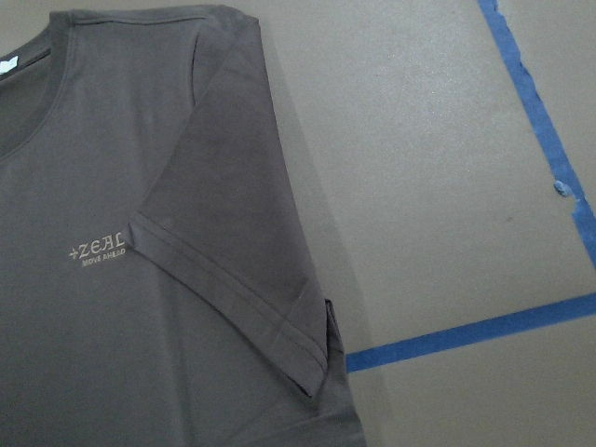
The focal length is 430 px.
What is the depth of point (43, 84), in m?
0.35
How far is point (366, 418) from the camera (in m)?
0.23
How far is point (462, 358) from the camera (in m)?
0.22
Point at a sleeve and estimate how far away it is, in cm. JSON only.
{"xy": [216, 221], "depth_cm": 28.1}
